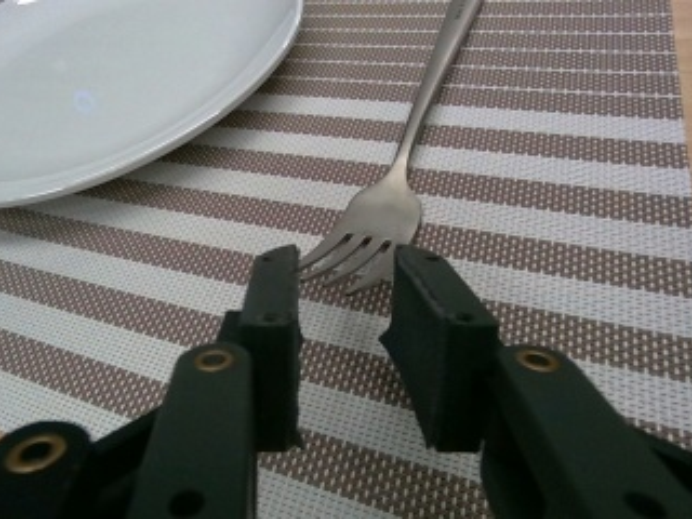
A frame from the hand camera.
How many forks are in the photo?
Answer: Just one.
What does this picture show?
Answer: It shows a dark two-fingered gripper near a metal fork on a striped placemat, beside a white plate.
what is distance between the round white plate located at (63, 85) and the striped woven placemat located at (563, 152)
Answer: 21.9 cm
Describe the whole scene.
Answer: A silver fork lies on a brown and white striped woven placemat, with part of a white plate to its left. The two dark fingers of a gripper reach in from the bottom of the view, with the fork's tines just beyond their tips.
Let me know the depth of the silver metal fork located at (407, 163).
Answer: 15.6 cm
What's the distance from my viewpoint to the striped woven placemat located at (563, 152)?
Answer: 15.5 cm
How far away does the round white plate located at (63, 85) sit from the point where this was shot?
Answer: 21.5 cm
